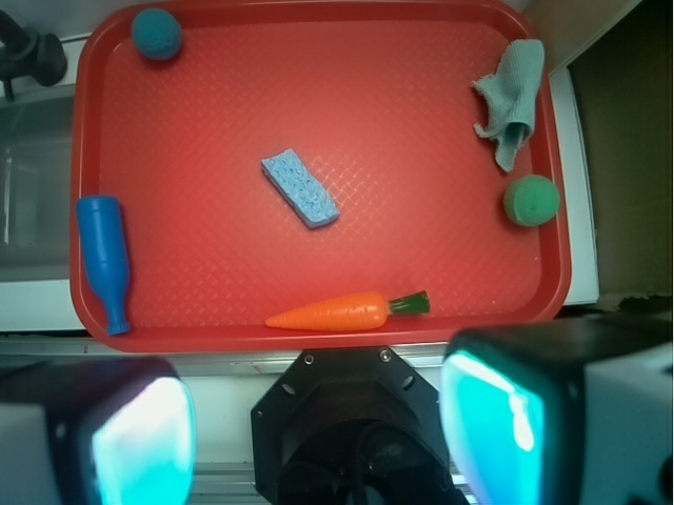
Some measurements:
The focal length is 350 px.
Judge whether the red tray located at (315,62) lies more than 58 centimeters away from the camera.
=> No.
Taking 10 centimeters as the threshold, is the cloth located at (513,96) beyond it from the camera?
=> Yes.
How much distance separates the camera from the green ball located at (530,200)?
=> 26.6 centimeters.
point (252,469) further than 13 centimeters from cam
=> Yes.
